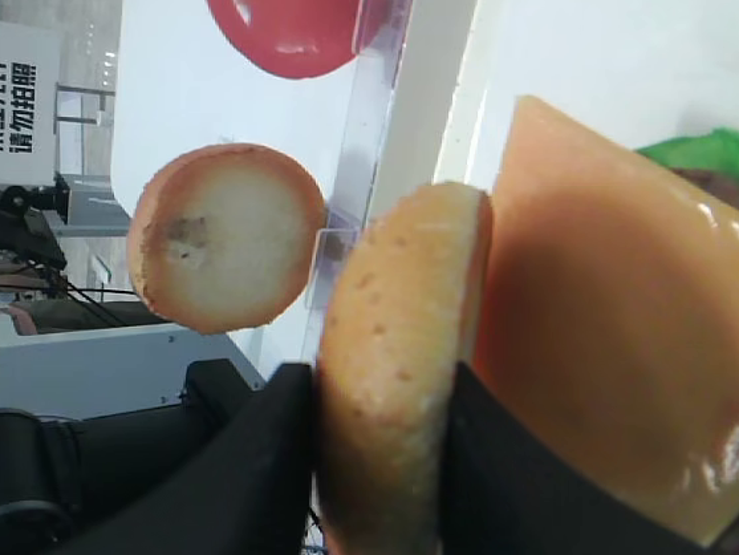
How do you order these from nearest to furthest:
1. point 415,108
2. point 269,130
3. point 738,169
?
1. point 738,169
2. point 415,108
3. point 269,130

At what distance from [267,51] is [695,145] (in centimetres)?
17.3

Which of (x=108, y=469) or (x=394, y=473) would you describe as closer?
(x=394, y=473)

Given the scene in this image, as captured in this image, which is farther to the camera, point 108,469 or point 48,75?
point 48,75

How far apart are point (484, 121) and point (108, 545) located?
218 mm

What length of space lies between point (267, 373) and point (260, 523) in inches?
13.55

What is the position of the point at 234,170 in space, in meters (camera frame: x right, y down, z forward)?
(-0.060, -0.048, 0.288)

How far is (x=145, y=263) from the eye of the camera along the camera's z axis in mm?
280

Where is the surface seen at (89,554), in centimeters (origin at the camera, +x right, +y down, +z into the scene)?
(-2.6, 2.6, 6.2)

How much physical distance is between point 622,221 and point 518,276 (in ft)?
0.106

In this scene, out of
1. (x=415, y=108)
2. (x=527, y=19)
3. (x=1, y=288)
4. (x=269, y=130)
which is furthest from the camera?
(x=1, y=288)

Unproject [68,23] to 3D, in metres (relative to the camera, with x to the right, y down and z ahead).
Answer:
(-1.654, -1.397, 3.588)

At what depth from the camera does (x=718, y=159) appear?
15.3 cm

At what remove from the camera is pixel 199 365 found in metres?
0.474

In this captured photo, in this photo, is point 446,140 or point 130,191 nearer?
point 446,140

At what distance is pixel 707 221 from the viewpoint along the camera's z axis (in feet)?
0.421

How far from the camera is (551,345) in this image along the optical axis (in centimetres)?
16.0

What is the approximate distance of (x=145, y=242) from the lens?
277 mm

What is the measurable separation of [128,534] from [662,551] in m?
0.052

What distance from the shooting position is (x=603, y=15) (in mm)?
209

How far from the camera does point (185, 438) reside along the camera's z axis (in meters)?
0.432

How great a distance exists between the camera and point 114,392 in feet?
2.863

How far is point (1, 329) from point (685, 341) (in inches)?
34.14
